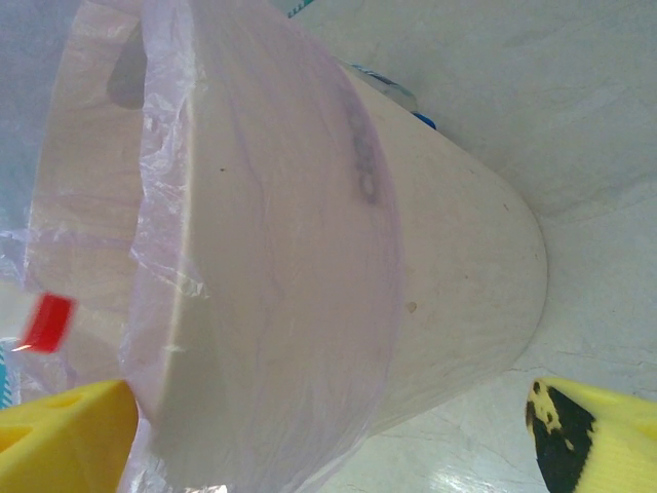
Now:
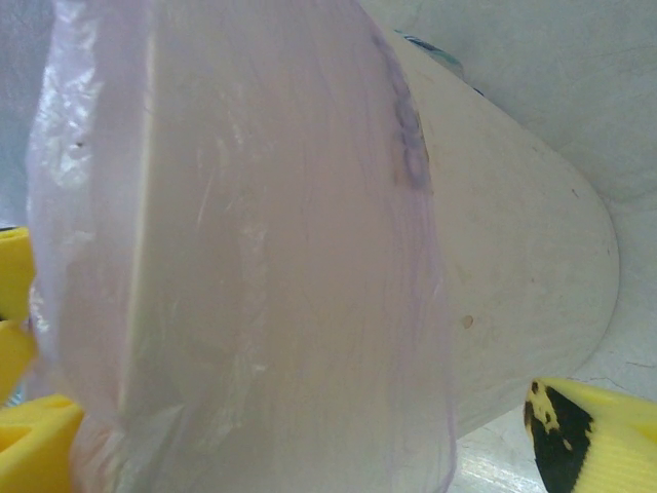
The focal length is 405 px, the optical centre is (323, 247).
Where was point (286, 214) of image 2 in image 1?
[279, 220]
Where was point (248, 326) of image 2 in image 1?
[255, 296]
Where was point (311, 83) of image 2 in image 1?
[294, 130]
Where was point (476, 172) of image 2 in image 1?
[419, 190]
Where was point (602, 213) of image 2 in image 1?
[532, 224]
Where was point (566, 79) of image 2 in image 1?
[501, 112]
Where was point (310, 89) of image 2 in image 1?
[293, 134]
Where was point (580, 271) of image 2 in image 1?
[512, 272]
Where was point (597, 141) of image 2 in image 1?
[528, 164]
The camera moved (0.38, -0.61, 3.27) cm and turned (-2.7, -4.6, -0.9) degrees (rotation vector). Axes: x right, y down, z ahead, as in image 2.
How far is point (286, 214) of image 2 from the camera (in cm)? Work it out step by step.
In image 1: (279, 220)
Lens distortion: small
Without the rotation = (279, 220) rotated by (2.7, 4.6, 0.9) degrees = (312, 201)
Shift in x = 312 - 286 = 26 px
Pixels from centre = 312 - 323 = -11 px
Depth = (focal length * move right - pixels from centre * move ahead) / shift = (405 * 0.38 - (-11) * 3.27) / 26 = (153.9 - (-35.97)) / 26 = 189.87 / 26 = 7.3 cm
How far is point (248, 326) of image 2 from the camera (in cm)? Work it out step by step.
In image 1: (255, 296)
Lens distortion: small
Without the rotation = (255, 296) rotated by (2.7, 4.6, 0.9) degrees = (288, 276)
Shift in y = 276 - 326 = -50 px
Pixels from centre = 276 - 247 = 29 px
Depth = (focal length * move down - pixels from centre * move ahead) / shift = (405 * (-0.61) - 29 * 3.27) / (-50) = (-247.05 - 94.83) / (-50) = -341.88 / (-50) = 6.8 cm
